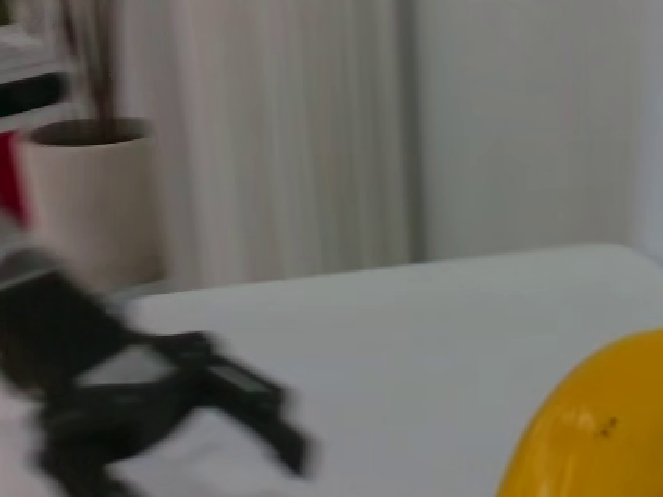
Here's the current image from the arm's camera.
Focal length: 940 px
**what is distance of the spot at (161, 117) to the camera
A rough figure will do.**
6 feet

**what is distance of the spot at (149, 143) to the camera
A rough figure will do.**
7 feet

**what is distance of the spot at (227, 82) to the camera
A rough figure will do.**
6 feet

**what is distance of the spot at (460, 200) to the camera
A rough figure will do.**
5 feet

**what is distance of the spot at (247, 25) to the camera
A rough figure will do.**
6 feet

